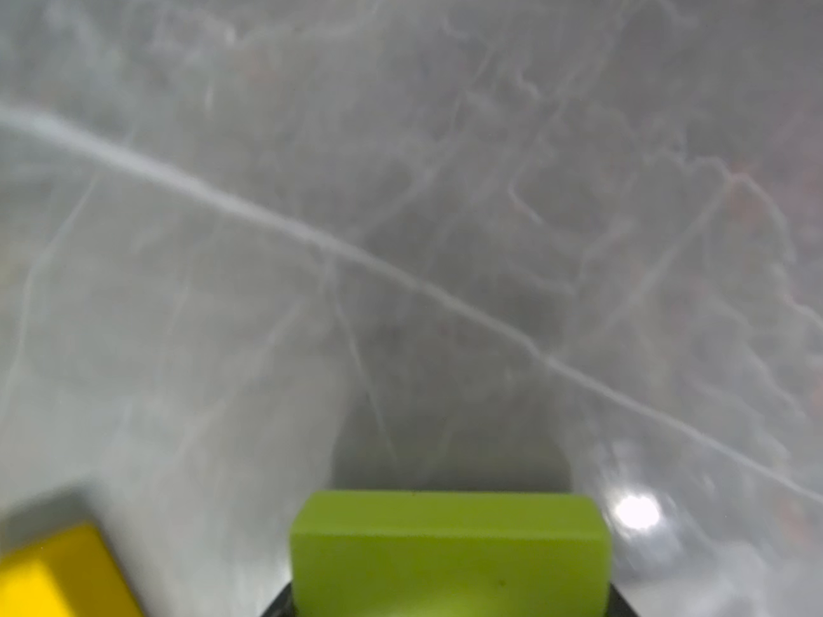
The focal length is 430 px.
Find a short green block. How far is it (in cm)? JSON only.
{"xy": [436, 581], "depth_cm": 7.9}
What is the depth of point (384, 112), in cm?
8.6
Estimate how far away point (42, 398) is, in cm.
10.1
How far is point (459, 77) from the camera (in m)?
0.084
